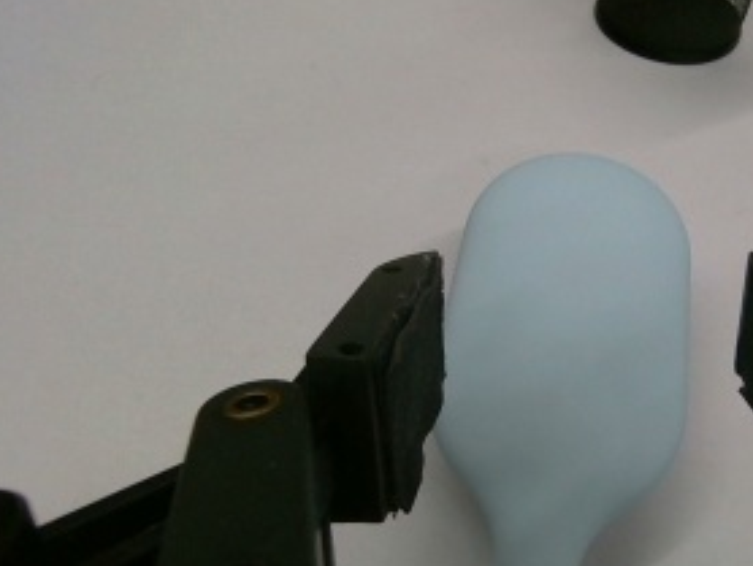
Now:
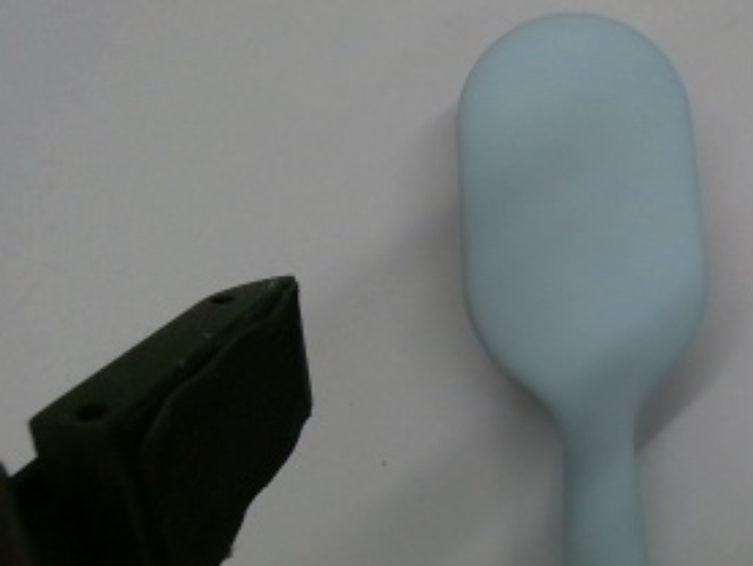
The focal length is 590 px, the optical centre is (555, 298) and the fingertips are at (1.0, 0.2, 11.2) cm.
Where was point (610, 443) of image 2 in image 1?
out of view
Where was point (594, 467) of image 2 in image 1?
out of view
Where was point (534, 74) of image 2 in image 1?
[546, 191]
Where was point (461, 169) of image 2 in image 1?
[460, 259]
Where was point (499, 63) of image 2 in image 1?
[515, 177]
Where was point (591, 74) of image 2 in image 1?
[599, 200]
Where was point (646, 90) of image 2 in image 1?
[647, 222]
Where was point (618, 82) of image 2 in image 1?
[623, 210]
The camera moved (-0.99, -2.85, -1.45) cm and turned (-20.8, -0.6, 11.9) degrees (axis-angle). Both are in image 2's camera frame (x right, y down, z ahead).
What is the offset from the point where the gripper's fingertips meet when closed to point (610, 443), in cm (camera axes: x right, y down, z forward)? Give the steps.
Same point in image 1: out of view, so can't triangulate
Depth ≈ 16.5 cm
Right of the camera = (x − centre x) × depth ÷ focal length = (610 − 555) × 16.5 ÷ 590 = 1.5 cm
Down from the camera = (y − centre y) × depth ÷ focal length = (443 − 298) × 16.5 ÷ 590 = 4.1 cm
From the fingertips = (right, down, depth) − fingertips = (1.5, 4.1, 16.5) − (1.0, 0.2, 11.2) = (0.5, 3.9, 5.3) cm
Between the fingers? no
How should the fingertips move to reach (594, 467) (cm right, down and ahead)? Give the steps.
Same point in image 1: out of view, so can't triangulate
Depth ≈ 16.4 cm
Right of the camera = (x − centre x) × depth ÷ focal length = (594 − 555) × 16.4 ÷ 590 = 1.1 cm
Down from the camera = (y − centre y) × depth ÷ focal length = (467 − 298) × 16.4 ÷ 590 = 4.7 cm
From the fingertips = (right, down, depth) − fingertips = (1.1, 4.7, 16.4) − (1.0, 0.2, 11.2) = (0.1, 4.5, 5.2) cm
Between the fingers? no
